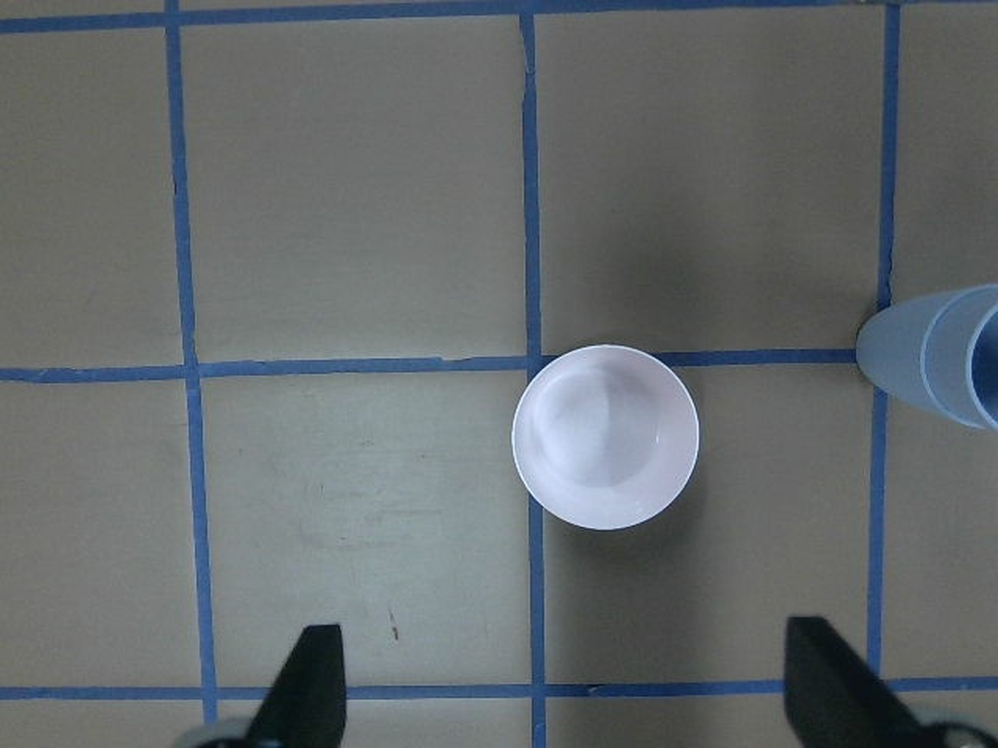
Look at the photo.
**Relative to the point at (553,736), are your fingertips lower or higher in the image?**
The fingertips are higher in the image.

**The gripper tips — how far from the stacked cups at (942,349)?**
The gap is 31.4 cm.

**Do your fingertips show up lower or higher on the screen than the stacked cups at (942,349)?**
In the camera image, the fingertips appear lower than the stacked cups at (942,349).

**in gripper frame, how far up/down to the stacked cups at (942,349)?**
Move 4.8 cm up.

